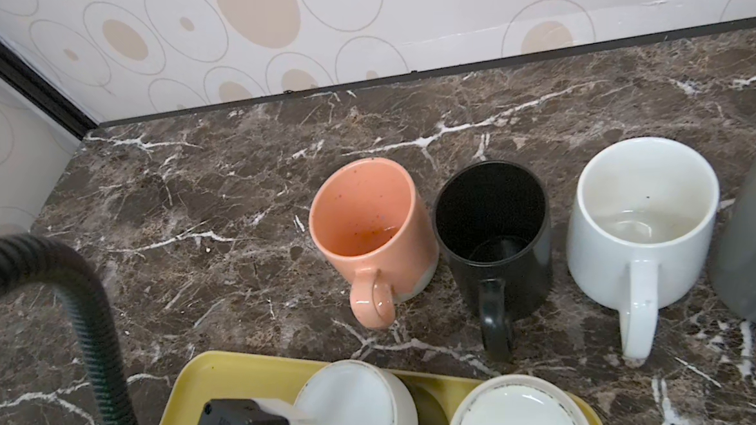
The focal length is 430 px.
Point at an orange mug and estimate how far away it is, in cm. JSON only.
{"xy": [371, 232], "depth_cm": 40.2}
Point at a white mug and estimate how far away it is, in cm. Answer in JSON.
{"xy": [646, 188], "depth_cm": 32.2}
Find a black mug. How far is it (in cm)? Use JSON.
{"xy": [492, 207], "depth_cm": 34.5}
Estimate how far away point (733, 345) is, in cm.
30.0
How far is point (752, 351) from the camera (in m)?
0.294
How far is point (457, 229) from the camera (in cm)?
34.0
